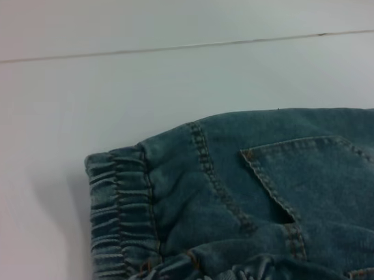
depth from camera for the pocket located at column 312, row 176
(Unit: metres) 0.336 m.
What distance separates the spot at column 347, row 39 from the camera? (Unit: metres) 0.560 m.
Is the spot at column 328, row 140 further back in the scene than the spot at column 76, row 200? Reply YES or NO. YES.
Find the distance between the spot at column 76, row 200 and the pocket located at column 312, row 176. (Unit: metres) 0.184 m.
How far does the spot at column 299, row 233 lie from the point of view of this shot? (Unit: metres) 0.291 m.
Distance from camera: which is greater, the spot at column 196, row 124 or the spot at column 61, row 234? The spot at column 196, row 124.
